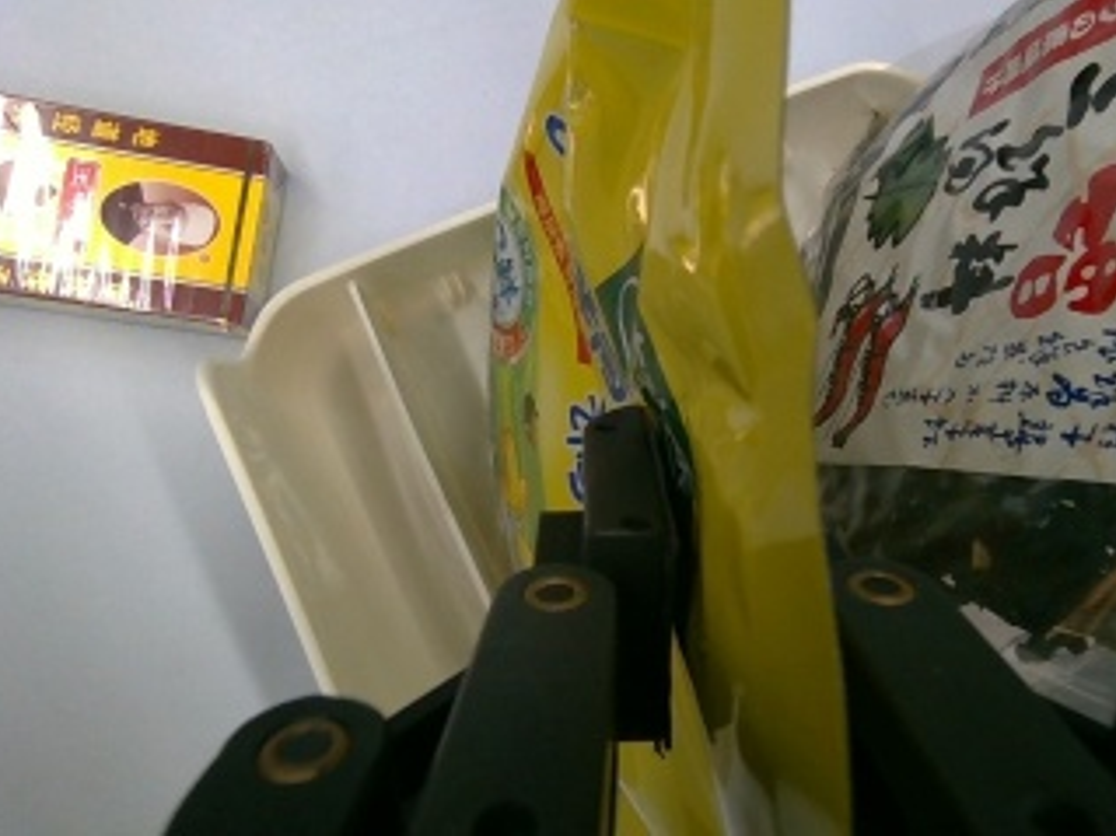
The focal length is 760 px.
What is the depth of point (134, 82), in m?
0.25
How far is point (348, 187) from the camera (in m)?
0.26
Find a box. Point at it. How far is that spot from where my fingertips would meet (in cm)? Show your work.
Where the fingertips would meet: pixel (664, 461), depth ≈ 11.2 cm
Box: pixel (50, 201), depth ≈ 22.5 cm
Ahead = object depth − fingertip depth = 22.5 − 11.2 = 11.3 cm
Right of the fingertips ≈ -17.4 cm
Down from the fingertips ≈ -7.1 cm
Distance = √(ahead² + right² + down²) = √(11.3² + (-17.4)² + (-7.1)²) = 21.9 cm
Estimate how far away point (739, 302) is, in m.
0.06
